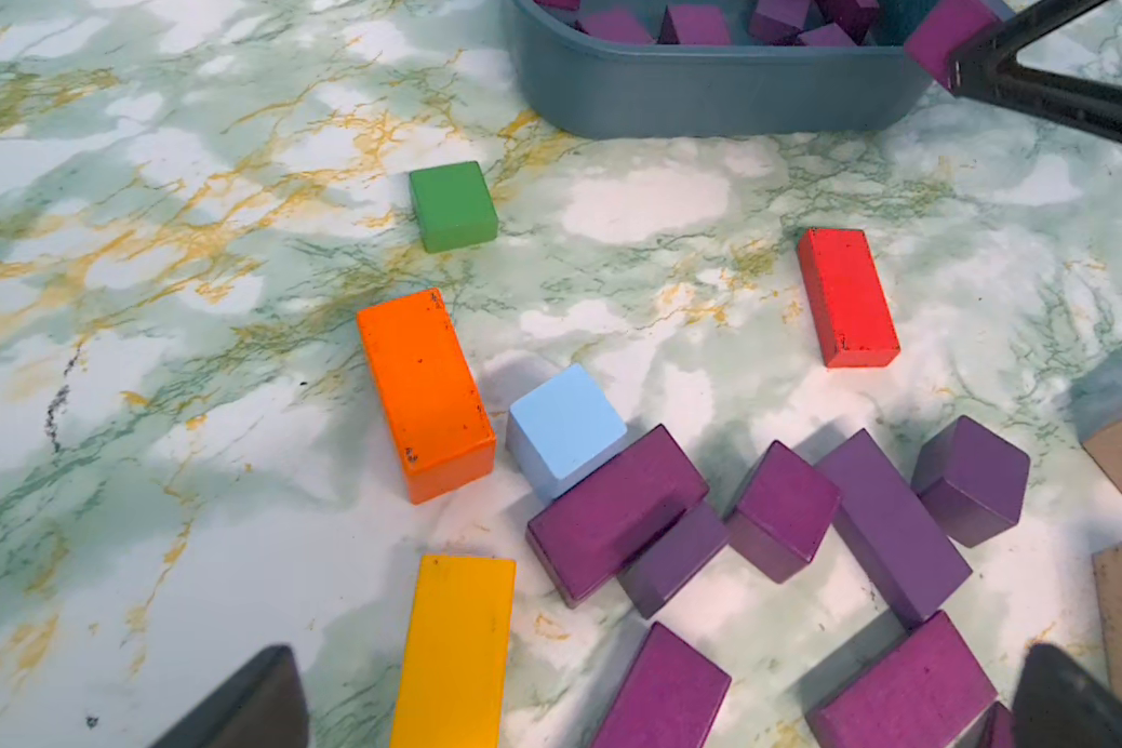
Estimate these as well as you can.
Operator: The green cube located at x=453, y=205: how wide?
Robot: roughly 3.2 cm
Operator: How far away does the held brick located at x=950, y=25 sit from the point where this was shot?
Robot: roughly 26.3 cm
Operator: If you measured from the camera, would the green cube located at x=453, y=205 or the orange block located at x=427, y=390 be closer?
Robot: the orange block
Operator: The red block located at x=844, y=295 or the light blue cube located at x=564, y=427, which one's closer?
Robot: the light blue cube
